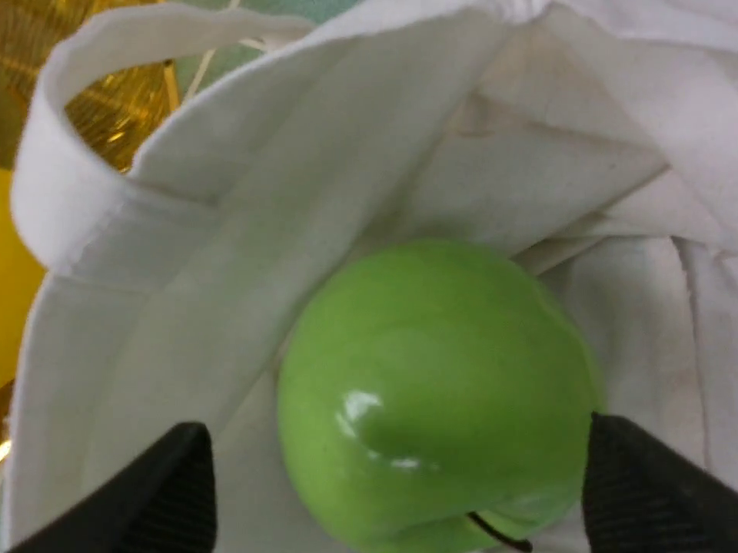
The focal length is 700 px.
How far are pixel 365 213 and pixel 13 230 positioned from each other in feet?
0.34

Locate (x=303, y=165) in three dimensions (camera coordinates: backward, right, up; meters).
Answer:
(-0.159, -0.015, 0.025)

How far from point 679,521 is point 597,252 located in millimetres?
132

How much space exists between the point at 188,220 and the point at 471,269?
64mm

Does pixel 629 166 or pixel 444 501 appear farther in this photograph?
pixel 629 166

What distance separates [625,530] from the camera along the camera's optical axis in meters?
0.09

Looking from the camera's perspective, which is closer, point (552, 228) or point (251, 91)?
point (251, 91)

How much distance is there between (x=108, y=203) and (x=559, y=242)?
13.2 centimetres

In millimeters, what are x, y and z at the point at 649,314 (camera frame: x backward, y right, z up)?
(-206, 82, -11)

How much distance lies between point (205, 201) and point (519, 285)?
73 mm

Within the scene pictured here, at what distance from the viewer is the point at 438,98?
162 mm

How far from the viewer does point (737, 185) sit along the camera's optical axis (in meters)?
0.18

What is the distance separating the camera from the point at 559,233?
0.682ft

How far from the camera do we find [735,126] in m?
0.17

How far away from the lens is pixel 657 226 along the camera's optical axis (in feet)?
0.67

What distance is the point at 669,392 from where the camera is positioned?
0.20 meters

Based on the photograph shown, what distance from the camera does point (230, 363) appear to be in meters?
0.18

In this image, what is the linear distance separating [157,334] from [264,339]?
0.096ft

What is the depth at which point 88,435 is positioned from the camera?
0.500 feet

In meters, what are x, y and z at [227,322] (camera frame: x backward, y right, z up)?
(-0.172, -0.035, -0.012)
